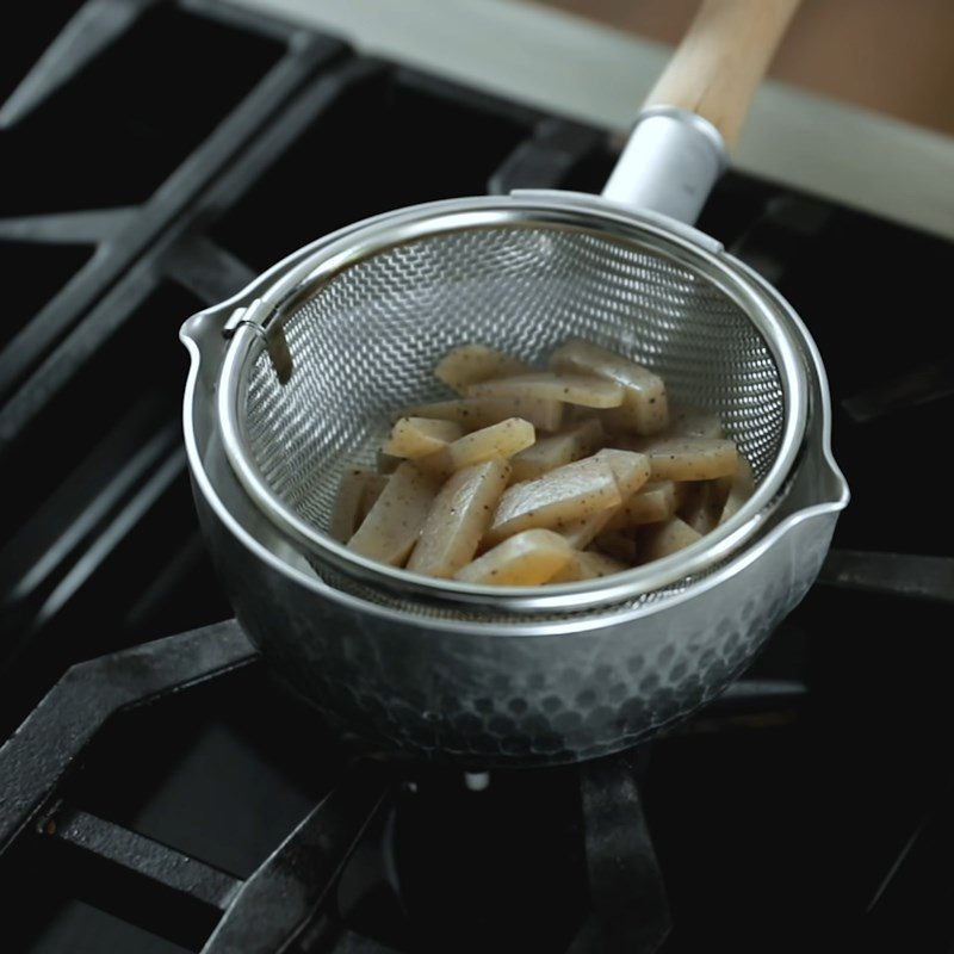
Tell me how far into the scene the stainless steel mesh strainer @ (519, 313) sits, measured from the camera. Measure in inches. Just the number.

25.6

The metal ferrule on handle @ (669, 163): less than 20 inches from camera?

No

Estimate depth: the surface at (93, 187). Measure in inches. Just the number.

30.3

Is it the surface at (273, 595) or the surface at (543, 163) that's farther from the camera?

surface at (543, 163)

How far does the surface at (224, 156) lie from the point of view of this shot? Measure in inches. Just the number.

27.9

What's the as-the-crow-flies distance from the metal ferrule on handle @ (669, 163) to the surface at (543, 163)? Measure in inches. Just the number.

3.1

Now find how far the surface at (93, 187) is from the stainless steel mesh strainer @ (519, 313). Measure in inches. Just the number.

7.9

